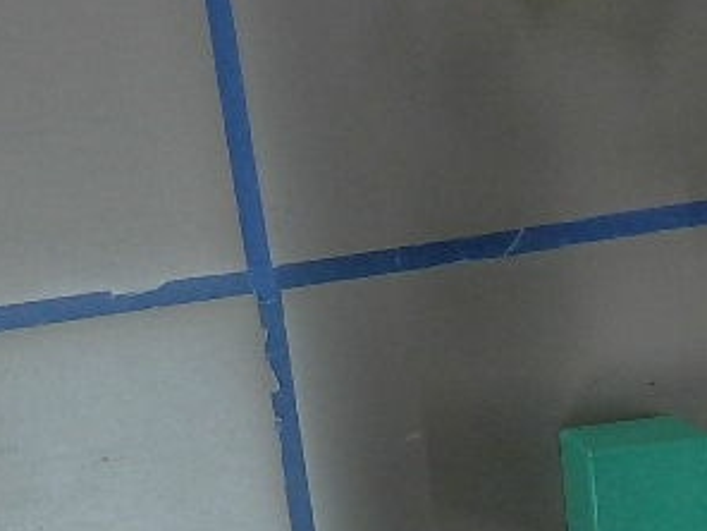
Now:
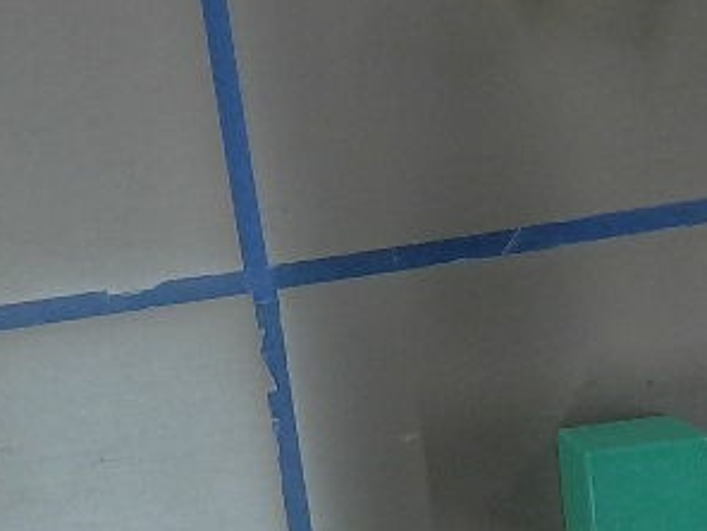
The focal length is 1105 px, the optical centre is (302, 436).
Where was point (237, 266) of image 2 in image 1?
[241, 266]
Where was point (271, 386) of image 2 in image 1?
[274, 385]
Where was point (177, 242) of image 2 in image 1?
[181, 242]
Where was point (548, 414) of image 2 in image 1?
[550, 415]
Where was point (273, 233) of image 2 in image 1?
[277, 233]
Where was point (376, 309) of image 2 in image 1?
[379, 310]
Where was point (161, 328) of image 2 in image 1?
[164, 328]
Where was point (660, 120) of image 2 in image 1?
[663, 122]
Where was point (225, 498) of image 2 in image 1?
[228, 498]
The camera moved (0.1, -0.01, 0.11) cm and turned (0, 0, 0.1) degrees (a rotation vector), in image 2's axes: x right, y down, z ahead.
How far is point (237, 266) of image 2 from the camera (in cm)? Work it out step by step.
In image 1: (241, 266)
Lens distortion: small
With the camera's turn undone = (241, 266) rotated by (0, 0, -0.1) degrees = (241, 266)
Disparity in x = 241 - 237 = 4 px, too small to triangulate
Depth by eye ≈ 45.3 cm
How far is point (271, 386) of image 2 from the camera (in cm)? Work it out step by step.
In image 1: (274, 385)
Lens distortion: small
With the camera's turn undone = (274, 385) rotated by (0, 0, -0.1) degrees = (274, 385)
Disparity in x = 274 - 271 = 3 px, too small to triangulate
Depth by eye ≈ 46.3 cm
